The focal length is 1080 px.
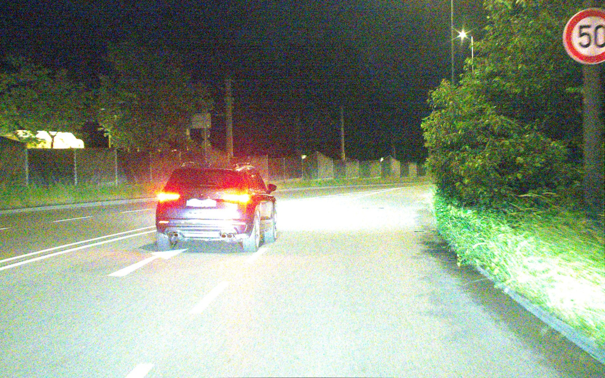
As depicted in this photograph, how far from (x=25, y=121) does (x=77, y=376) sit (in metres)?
36.0

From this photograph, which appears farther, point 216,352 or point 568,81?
point 568,81

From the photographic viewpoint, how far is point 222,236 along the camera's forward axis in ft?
58.8

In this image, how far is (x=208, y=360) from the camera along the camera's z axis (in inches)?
336

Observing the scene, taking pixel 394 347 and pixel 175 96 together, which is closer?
pixel 394 347

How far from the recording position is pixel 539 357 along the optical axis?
9045 millimetres

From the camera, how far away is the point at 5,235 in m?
22.8

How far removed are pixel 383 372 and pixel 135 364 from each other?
190 centimetres

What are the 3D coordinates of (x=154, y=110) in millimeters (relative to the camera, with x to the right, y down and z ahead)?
(-7164, -3638, 52883)

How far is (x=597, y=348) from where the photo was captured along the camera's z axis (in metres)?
8.43

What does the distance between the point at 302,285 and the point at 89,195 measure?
27.7 m

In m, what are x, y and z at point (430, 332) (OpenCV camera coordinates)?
(1.24, 1.39, 10.25)

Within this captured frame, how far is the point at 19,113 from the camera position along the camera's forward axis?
41772 mm

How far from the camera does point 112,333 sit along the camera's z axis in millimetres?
9805

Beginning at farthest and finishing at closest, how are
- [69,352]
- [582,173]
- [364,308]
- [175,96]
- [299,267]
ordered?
[175,96], [299,267], [582,173], [364,308], [69,352]

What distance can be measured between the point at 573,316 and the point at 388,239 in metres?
14.0

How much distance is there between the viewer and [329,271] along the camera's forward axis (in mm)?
16121

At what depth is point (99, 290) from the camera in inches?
516

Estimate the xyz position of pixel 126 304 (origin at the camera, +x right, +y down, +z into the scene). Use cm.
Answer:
(-192, 131, 1194)

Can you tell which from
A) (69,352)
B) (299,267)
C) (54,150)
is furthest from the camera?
(54,150)

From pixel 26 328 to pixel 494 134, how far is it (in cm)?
1062

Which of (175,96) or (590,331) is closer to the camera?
(590,331)

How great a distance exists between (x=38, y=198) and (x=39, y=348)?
2809 cm
